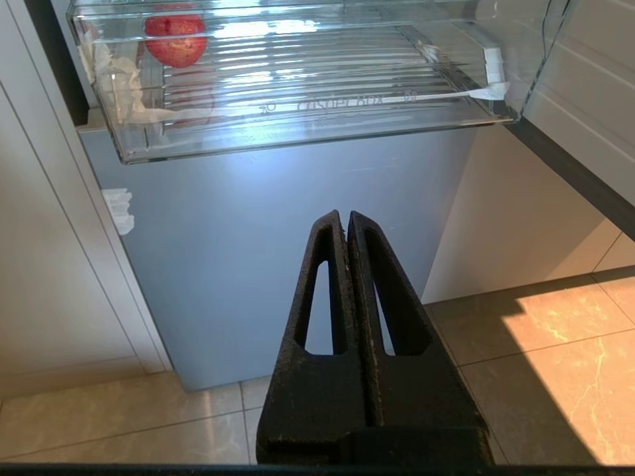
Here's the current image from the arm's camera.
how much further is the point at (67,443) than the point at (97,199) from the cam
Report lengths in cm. Close to 26.5cm.
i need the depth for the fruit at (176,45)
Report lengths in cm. The fruit at (176,45) sits about 50.7cm away.
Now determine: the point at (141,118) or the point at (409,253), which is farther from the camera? The point at (409,253) is the more distant one.
